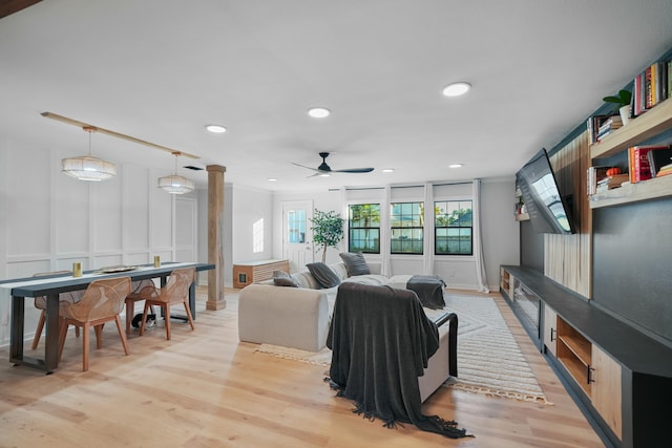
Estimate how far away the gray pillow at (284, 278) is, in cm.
369.9
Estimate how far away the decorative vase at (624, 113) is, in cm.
214.3
